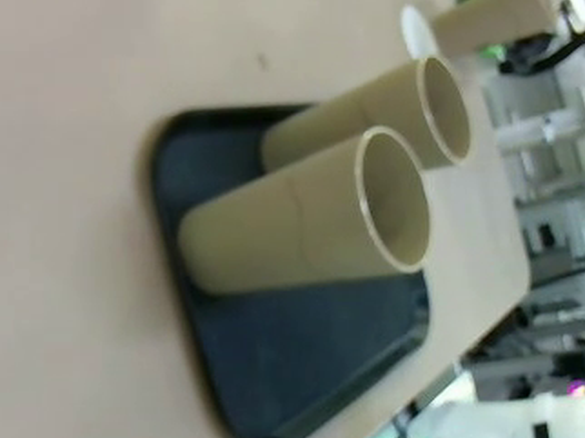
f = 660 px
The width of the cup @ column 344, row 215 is 7 cm.
